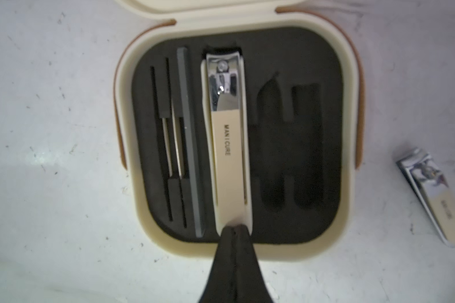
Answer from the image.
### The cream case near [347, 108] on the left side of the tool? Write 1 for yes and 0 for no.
0

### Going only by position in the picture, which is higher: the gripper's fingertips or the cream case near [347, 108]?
the cream case near [347, 108]

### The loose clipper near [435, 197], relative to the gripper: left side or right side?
right

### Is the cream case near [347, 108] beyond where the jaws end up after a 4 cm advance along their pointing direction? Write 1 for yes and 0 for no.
0

